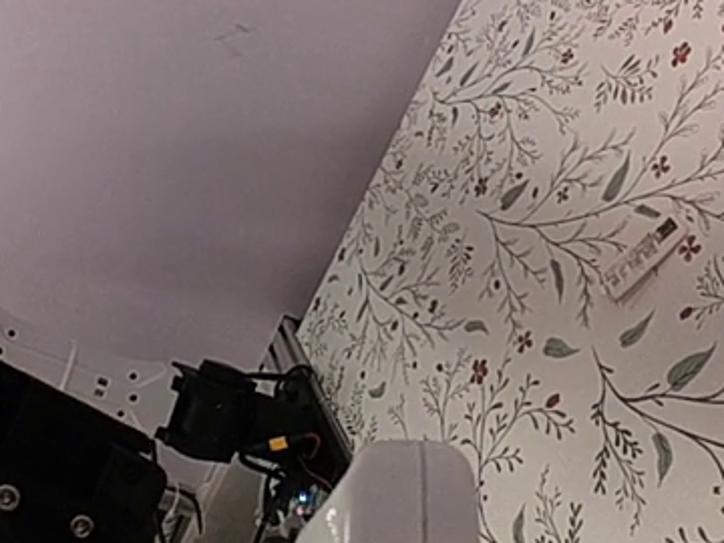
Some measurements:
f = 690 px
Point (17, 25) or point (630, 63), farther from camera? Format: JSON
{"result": "point (17, 25)"}
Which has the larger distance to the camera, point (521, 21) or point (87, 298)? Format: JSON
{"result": "point (87, 298)"}
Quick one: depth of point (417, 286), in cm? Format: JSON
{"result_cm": 58.7}
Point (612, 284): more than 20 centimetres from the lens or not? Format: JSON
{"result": true}
